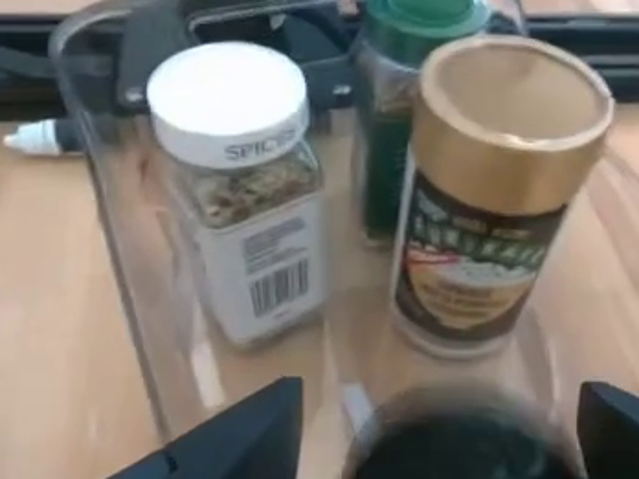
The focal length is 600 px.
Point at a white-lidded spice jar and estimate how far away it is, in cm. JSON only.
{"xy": [226, 87], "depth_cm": 17.9}
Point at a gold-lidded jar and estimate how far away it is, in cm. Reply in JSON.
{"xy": [513, 120], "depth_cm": 17.5}
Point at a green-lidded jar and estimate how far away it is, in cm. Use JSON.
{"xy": [426, 11], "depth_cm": 21.4}
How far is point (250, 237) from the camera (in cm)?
19.6
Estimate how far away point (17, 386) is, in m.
0.228
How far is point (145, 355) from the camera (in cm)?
24.1
